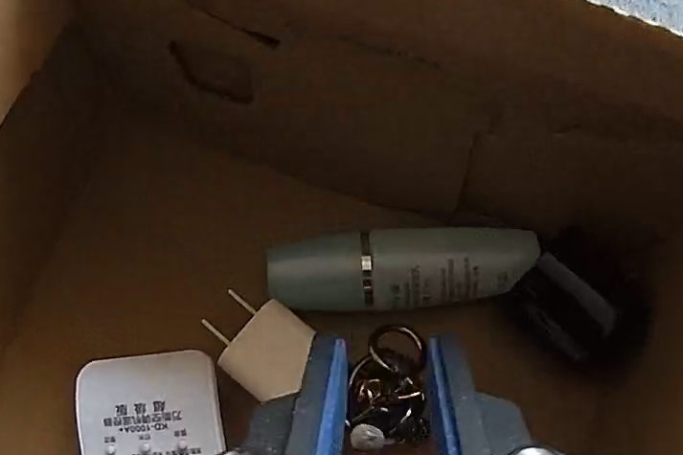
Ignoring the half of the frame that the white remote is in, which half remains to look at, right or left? right
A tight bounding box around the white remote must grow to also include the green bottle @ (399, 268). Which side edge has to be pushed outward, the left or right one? right
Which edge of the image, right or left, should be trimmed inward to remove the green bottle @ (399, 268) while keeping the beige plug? right
